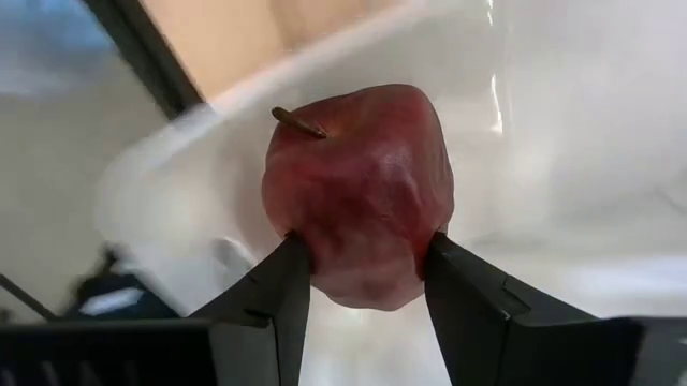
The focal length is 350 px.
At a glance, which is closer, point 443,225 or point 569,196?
point 443,225

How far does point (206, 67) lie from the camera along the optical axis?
15.0 centimetres

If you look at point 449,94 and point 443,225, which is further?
point 449,94

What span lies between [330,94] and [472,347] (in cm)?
11.0

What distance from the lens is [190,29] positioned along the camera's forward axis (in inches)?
5.65

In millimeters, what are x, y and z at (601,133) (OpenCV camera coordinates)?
(114, -27, 151)

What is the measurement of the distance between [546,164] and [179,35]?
17.1 centimetres

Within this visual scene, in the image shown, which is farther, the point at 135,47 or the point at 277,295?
the point at 135,47

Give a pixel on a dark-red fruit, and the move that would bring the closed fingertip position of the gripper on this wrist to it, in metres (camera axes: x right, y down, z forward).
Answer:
(359, 183), offset (-0.006, -0.021, -0.018)

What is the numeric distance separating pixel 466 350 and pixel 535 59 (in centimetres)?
11.6

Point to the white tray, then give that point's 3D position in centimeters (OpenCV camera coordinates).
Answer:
[580,139], at (10.6, -2.4, 15.2)

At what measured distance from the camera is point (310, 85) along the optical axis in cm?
14.7

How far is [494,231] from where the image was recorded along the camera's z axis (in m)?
0.177

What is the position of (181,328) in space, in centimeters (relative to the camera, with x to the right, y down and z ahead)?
(-1.5, 1.3, 3.3)

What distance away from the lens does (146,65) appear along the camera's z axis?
14.5cm

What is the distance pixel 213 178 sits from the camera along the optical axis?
17.9 centimetres

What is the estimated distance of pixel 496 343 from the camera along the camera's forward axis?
0.064 m

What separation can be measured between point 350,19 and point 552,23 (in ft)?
0.251

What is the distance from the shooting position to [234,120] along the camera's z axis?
16.0 cm
